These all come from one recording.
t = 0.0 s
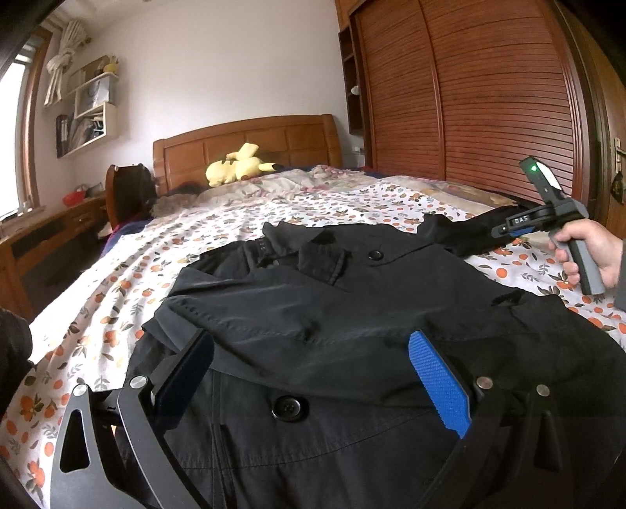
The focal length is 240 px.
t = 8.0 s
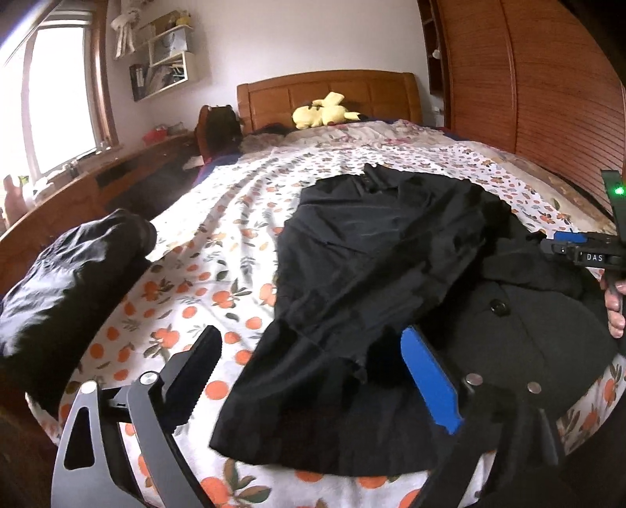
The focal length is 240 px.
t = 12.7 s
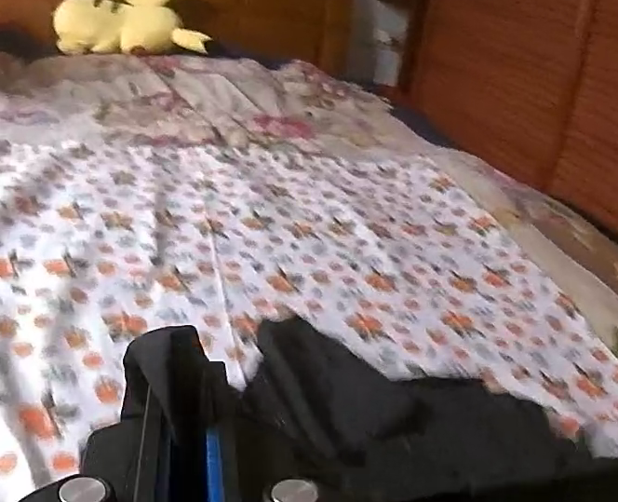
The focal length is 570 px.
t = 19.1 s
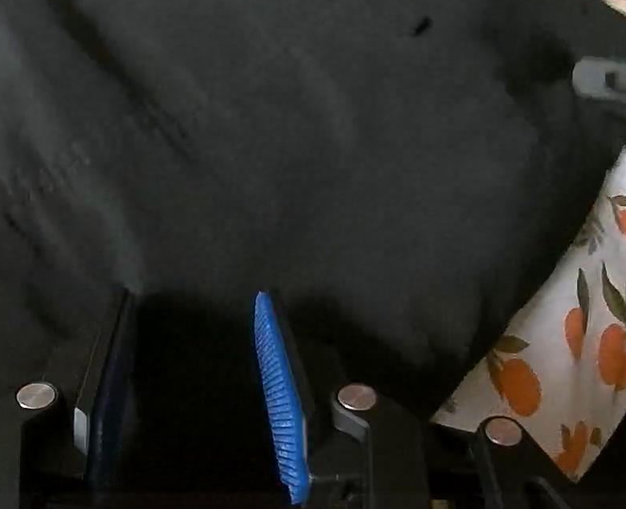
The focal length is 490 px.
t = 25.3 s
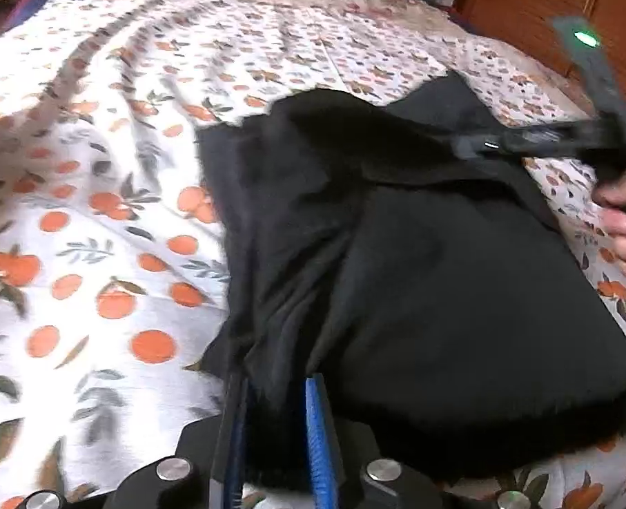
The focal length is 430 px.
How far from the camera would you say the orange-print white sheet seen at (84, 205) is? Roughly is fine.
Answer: About 0.3 m.
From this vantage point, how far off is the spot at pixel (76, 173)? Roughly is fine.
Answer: About 0.3 m.
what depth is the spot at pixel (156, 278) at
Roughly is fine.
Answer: About 0.2 m.
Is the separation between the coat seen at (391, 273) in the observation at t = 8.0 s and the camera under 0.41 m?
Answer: Yep.
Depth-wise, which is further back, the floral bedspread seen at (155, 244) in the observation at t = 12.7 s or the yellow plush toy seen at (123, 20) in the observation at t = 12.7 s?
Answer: The yellow plush toy.
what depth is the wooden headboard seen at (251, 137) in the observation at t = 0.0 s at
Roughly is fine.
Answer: About 1.6 m.
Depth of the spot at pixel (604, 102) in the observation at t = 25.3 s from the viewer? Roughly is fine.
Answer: About 0.2 m.
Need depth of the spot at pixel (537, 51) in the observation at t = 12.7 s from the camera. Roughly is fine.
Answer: About 1.3 m.
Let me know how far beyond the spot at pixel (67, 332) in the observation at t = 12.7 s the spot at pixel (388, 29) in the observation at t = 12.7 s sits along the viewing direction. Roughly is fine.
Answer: About 1.7 m.
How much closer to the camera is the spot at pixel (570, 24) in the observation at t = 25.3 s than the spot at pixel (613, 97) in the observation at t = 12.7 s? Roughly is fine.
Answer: 0.9 m.
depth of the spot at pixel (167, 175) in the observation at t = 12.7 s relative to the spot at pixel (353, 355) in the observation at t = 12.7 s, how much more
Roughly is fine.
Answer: About 0.4 m.
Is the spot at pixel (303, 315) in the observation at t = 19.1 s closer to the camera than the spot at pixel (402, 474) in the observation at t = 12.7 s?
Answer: Yep.
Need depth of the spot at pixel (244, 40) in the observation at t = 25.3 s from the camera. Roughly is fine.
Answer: About 0.6 m.
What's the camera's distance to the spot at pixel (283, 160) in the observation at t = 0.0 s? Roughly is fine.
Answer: About 1.7 m.
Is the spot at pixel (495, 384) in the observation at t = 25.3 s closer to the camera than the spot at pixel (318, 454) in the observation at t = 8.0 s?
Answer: Nope.
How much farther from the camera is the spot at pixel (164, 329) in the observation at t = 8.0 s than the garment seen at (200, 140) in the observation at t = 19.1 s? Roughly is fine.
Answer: 0.1 m.
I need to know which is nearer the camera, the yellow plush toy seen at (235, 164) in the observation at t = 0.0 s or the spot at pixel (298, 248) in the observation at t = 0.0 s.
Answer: The spot at pixel (298, 248) in the observation at t = 0.0 s.
